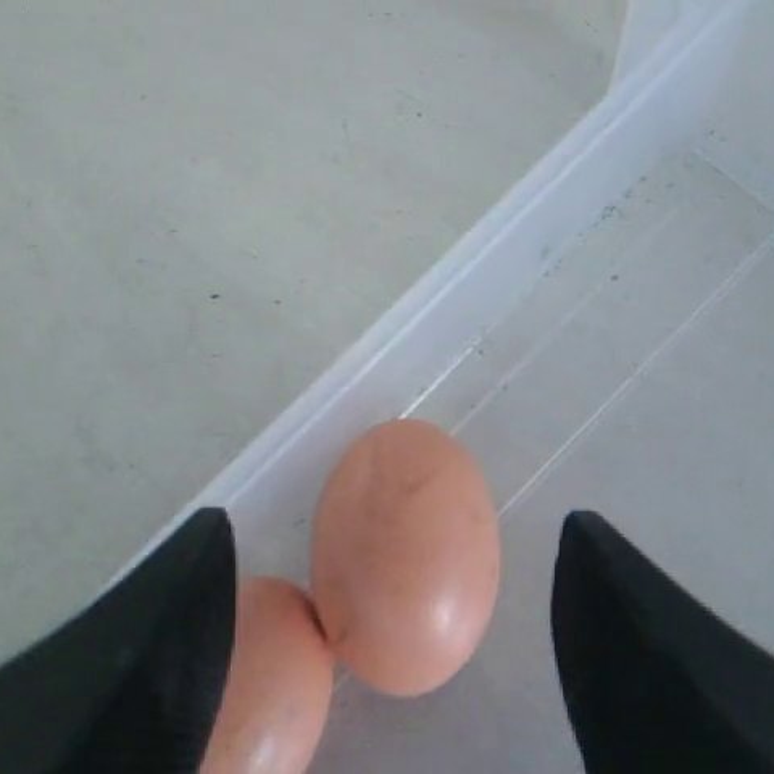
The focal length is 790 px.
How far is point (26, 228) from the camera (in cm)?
24.8
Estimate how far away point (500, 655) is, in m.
0.20
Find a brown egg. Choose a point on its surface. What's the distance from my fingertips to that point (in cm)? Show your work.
Where the fingertips would meet: at (400, 564), depth ≈ 12.0 cm
Brown egg: at (403, 528), depth ≈ 16.1 cm
Forward = object depth − fingertip depth = 16.1 − 12.0 = 4.1 cm
Right of the fingertips ≈ 0.0 cm
Down from the fingertips ≈ 0.4 cm
Distance = √(forward² + right² + down²) = √(4.1² + 0.0² + 0.4²) = 4.1 cm
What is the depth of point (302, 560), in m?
0.21
